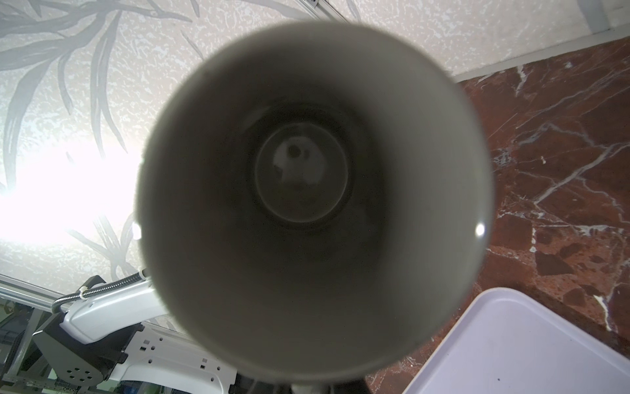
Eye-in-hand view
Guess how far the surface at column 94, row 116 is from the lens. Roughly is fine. 555 mm.
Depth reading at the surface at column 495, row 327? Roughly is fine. 243 mm.
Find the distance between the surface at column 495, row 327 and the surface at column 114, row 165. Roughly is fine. 828 mm.
